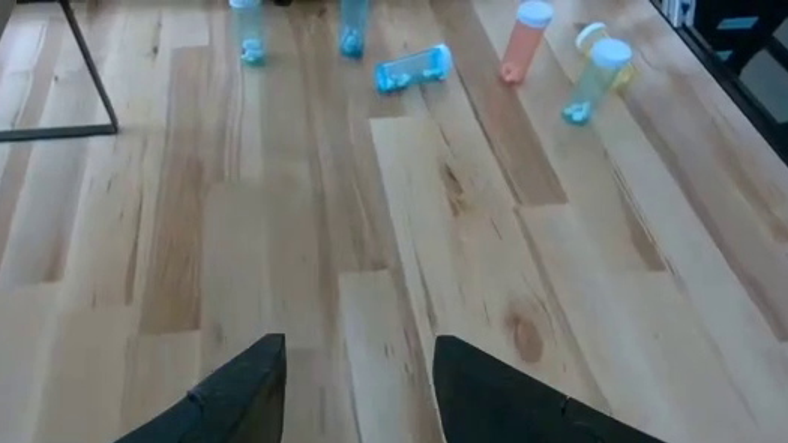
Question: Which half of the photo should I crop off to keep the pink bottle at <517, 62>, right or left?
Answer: left

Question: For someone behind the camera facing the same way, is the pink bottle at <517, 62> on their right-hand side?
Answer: yes

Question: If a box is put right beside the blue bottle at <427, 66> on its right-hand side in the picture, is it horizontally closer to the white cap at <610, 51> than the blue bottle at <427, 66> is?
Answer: yes

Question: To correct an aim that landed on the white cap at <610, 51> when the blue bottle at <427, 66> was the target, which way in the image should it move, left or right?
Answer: left

